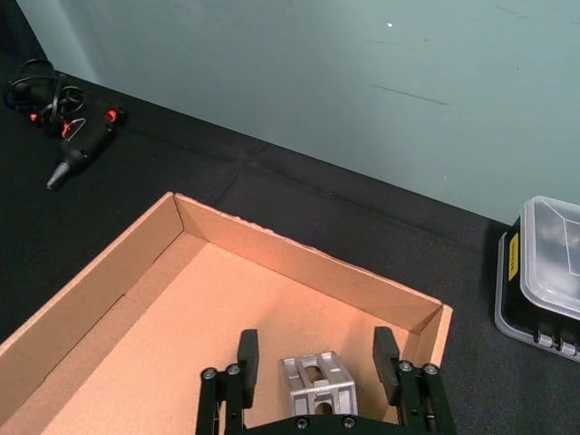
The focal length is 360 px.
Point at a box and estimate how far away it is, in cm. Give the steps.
Location: (110, 360)
Edges: (35, 314), (450, 314)
Size in the image = 450 − 35 = 415 px
Physical size ≈ 22.8 cm
Depth = focal length × physical size ÷ size in the image = 360 × 22.8 ÷ 415 = 19.8 cm
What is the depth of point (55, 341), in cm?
20.3
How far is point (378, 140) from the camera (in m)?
0.625
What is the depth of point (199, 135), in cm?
37.1
